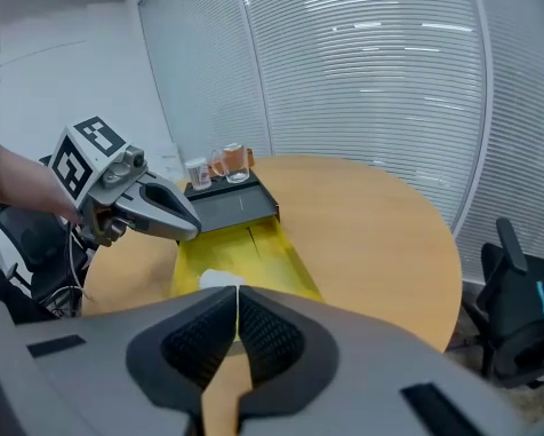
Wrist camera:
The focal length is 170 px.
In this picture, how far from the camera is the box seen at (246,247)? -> ~33.9 cm
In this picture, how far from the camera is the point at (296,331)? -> ~6.3 cm
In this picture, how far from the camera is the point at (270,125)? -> ~96.1 cm
